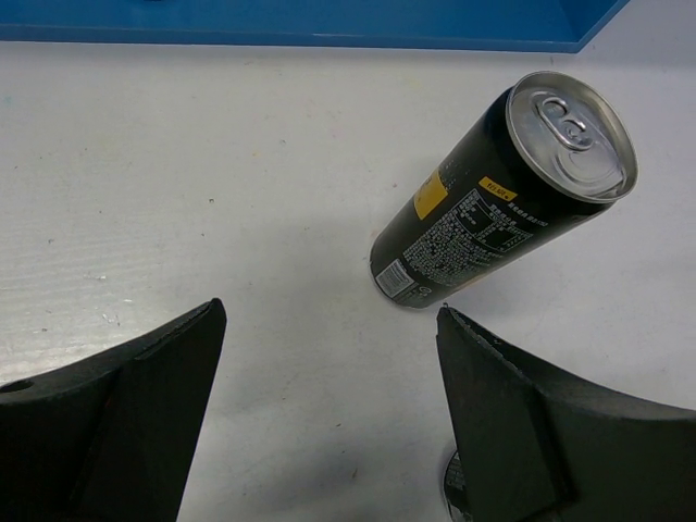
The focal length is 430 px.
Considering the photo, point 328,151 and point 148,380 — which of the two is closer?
point 148,380

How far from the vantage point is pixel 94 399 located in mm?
74

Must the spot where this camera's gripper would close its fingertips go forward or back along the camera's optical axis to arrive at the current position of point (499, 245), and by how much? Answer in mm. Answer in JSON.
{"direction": "forward", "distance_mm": 24}

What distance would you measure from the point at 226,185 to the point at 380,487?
199 millimetres

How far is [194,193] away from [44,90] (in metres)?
0.108

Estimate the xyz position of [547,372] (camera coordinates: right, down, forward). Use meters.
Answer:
(0.042, 0.023, 0.089)

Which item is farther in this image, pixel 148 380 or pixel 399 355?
pixel 399 355

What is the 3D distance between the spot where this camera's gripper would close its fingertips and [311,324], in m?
0.105

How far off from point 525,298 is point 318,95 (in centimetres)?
20.6

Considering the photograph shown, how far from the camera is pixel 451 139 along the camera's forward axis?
1.060 ft

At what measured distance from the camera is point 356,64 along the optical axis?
0.321m

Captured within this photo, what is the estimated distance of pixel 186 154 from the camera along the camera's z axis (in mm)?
264

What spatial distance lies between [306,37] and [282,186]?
0.396 feet

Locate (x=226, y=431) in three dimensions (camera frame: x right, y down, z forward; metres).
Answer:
(-0.063, 0.088, 0.223)

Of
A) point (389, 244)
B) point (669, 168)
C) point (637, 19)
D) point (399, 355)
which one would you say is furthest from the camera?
point (637, 19)

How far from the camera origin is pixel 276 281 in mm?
254

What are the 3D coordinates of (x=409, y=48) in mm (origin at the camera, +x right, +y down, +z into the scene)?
(51, -174, 341)

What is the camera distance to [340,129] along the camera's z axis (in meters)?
0.299

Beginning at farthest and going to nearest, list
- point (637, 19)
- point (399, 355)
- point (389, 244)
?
point (637, 19), point (399, 355), point (389, 244)

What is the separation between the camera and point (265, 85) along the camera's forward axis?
29.4cm

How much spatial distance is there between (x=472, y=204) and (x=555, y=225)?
3.0cm

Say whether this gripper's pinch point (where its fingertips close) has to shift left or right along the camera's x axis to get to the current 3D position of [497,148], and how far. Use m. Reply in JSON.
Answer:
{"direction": "right", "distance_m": 0.058}

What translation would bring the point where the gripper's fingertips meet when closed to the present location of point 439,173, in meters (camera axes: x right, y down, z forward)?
(0.046, -0.057, 0.034)

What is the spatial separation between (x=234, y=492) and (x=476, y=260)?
0.546ft

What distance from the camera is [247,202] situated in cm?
26.5

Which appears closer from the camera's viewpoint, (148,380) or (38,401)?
(38,401)

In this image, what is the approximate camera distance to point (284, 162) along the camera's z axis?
280 millimetres
